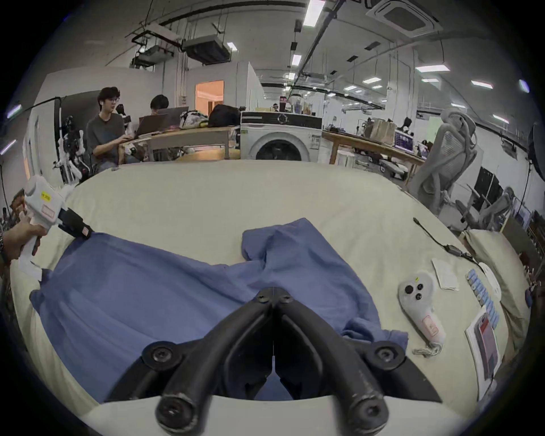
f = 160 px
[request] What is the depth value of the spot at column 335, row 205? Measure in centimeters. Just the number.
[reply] 42.9
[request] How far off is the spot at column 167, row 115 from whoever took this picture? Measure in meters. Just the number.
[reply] 1.004
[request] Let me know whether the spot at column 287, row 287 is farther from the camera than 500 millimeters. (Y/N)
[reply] N
